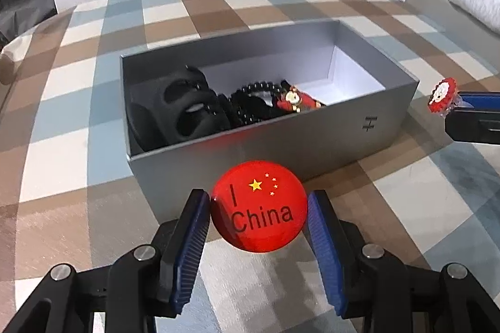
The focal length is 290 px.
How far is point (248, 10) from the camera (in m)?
0.399
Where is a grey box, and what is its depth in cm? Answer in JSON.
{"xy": [267, 135], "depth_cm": 14.5}
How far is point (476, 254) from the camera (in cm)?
14.7
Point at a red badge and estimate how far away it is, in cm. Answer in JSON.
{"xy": [258, 213], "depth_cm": 11.9}
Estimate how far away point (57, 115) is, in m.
0.229
